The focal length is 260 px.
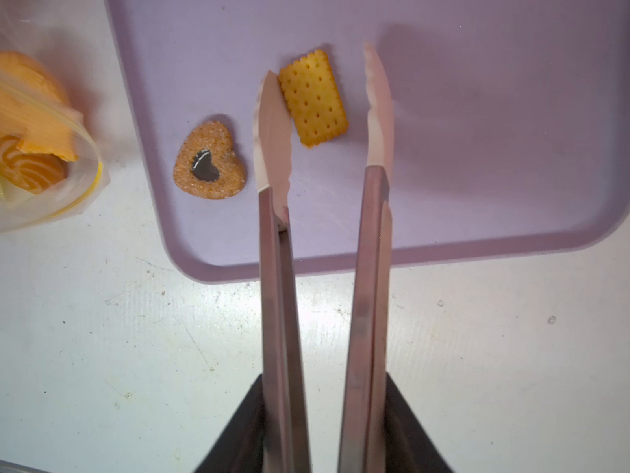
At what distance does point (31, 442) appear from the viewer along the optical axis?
11.59 inches

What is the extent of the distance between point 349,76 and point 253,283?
0.516ft

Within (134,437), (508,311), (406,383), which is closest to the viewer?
(508,311)

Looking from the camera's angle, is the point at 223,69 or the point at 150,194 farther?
the point at 150,194

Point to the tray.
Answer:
(512,142)

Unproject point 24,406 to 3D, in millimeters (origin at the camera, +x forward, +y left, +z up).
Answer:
(285, 297, -163)

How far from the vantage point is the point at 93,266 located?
237 millimetres

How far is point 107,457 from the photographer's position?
281 mm

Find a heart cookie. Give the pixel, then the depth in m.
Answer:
(210, 166), 0.193 m

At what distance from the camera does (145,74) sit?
0.20m

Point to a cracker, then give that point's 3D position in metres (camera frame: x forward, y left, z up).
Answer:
[313, 98], at (0.173, 0.001, 0.084)

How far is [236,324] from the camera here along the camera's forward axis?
226 mm

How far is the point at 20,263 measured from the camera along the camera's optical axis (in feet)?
0.81

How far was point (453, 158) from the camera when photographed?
173 millimetres

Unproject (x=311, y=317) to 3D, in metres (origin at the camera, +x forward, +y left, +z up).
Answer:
(0.214, 0.003, -0.061)

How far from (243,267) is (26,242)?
0.20 metres

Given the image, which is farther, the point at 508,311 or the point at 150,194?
the point at 150,194

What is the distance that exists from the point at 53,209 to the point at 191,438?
0.23m

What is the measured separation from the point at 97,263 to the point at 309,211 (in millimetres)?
189

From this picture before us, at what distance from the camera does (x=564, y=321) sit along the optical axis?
0.18 metres
